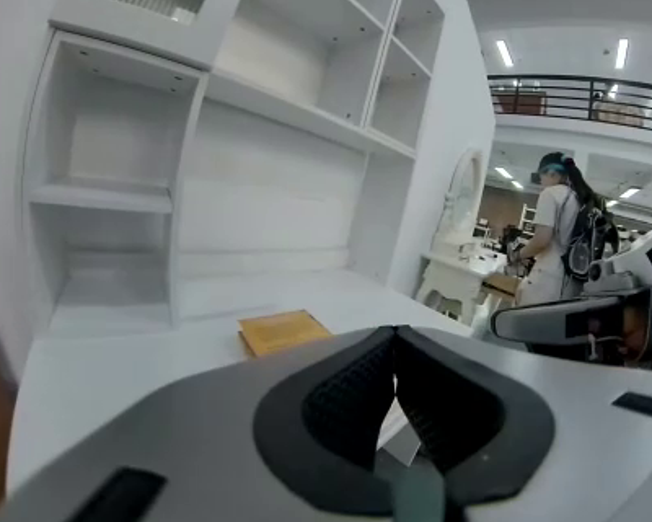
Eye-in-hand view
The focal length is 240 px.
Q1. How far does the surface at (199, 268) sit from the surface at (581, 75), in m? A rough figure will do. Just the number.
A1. 6.0

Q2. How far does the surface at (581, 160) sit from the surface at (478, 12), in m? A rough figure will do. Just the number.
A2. 3.4

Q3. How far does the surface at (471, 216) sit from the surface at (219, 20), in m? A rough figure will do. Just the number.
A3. 2.3

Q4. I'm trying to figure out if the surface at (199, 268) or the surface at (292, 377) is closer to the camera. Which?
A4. surface at (292, 377)

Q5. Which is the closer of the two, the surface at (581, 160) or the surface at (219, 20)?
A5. surface at (219, 20)

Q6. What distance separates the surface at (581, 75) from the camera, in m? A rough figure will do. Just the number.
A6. 2.1

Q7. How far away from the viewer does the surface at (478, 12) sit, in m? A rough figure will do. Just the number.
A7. 2.4

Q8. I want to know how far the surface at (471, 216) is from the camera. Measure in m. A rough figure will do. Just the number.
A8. 2.0

